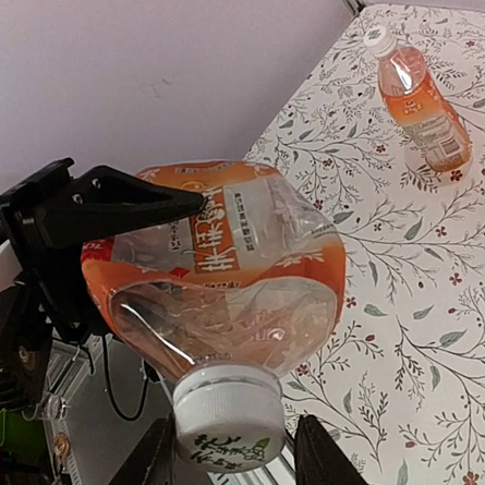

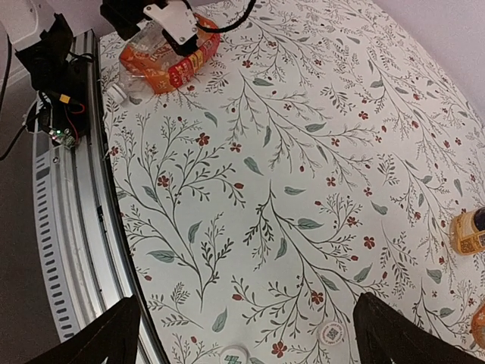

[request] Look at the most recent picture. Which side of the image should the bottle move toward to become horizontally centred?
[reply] left
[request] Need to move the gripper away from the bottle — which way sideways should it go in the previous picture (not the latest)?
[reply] left
